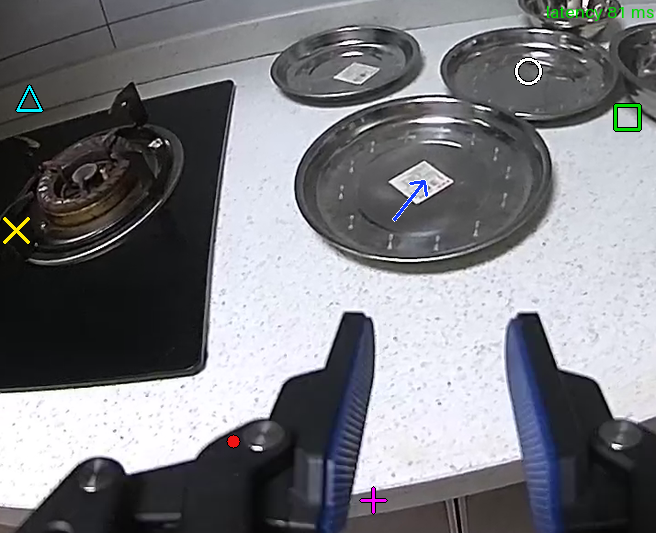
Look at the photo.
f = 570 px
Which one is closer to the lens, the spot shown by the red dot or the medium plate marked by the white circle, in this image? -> the spot shown by the red dot
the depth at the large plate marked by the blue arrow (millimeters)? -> about 477 mm
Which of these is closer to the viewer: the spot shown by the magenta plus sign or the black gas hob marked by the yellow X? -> the spot shown by the magenta plus sign
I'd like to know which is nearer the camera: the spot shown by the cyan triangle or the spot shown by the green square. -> the spot shown by the green square
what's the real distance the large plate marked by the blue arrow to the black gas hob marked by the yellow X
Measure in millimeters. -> about 427 mm
